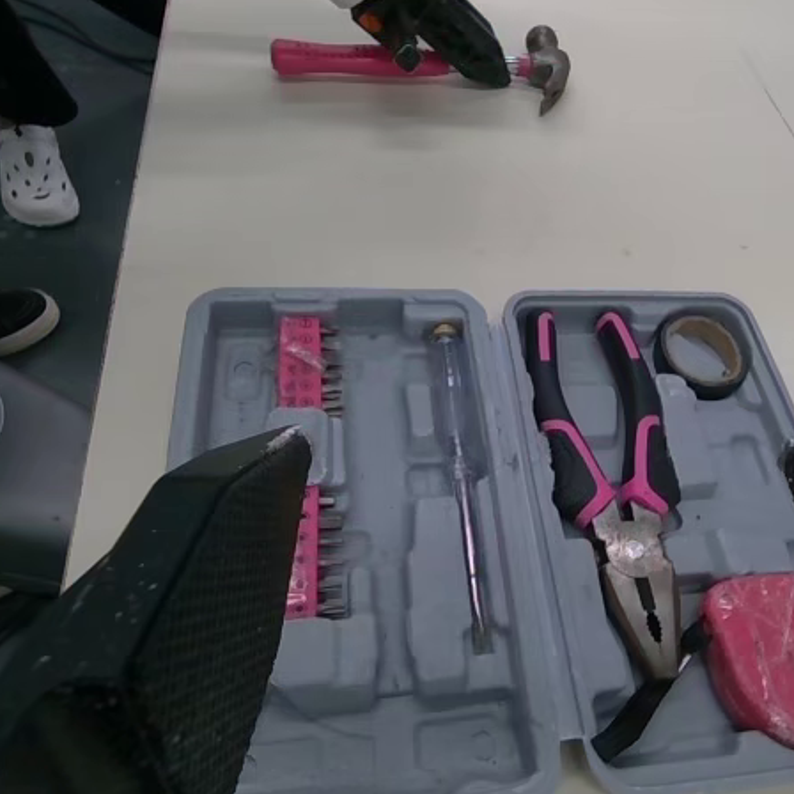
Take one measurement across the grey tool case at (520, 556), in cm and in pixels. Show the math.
True size ≈ 17.0 cm
Opposite edges: (488, 324), (554, 790)
Size in the image = sqrt((554 - 488)^2 + (790 - 324)^2) = 471 px
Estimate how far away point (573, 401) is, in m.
0.289
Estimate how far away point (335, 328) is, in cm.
28.5
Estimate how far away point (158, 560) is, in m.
0.061
